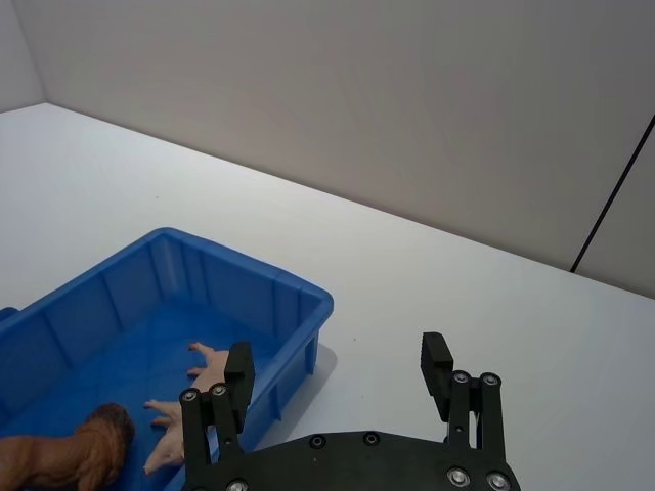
the spot at pixel [567, 409] z-depth (inches):
12.2
closer one (the spot at pixel [436, 328], the spot at pixel [331, 147]):
spot at pixel [436, 328]
the spot at pixel [525, 273] distance from the spot at pixel [331, 147] (inches):
11.0
the spot at pixel [266, 65] z distance from camera (inches):
20.1
camera-to-spot at pixel [525, 273] distance (inches):
17.3
the spot at pixel [558, 418] z-depth (inches):
11.9
